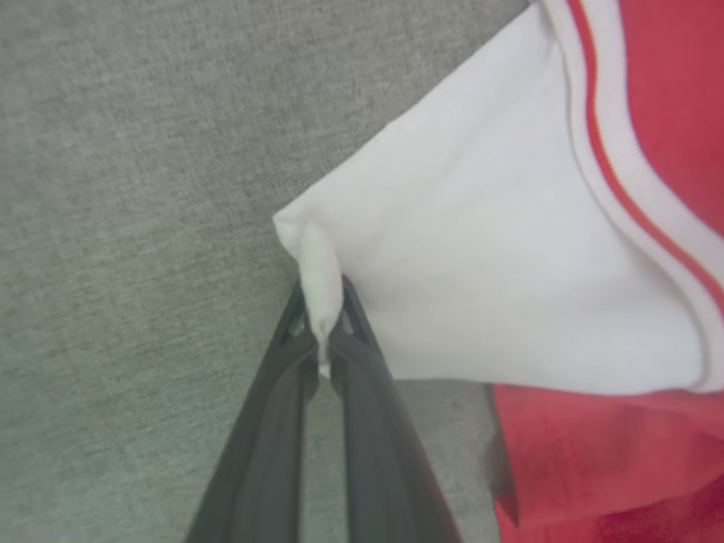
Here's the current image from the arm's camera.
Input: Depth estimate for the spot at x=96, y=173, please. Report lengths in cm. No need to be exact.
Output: Roughly 9 cm.
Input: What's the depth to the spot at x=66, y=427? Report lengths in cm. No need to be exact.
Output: Roughly 10 cm.
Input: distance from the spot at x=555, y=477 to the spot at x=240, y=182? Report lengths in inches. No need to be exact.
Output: Roughly 5 in.
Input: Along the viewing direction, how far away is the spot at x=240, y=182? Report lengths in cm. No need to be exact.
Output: Roughly 9 cm.
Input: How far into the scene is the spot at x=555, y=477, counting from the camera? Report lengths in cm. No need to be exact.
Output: Roughly 11 cm.
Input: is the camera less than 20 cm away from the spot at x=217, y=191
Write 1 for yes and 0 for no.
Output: 1
